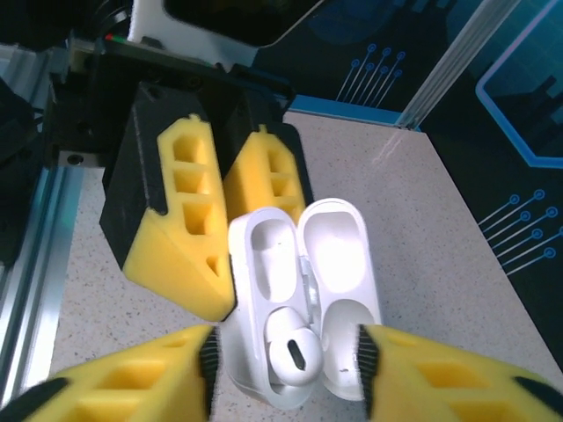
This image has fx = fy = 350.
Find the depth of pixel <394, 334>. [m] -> Approximately 0.081 m
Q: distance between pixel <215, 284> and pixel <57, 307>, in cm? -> Approximately 35.6 cm
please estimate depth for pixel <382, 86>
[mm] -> Approximately 793 mm
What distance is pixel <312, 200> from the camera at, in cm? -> Approximately 14.1 cm
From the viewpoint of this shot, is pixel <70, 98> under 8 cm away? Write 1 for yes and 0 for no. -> 0
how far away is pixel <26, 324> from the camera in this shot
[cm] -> Approximately 34.9 cm
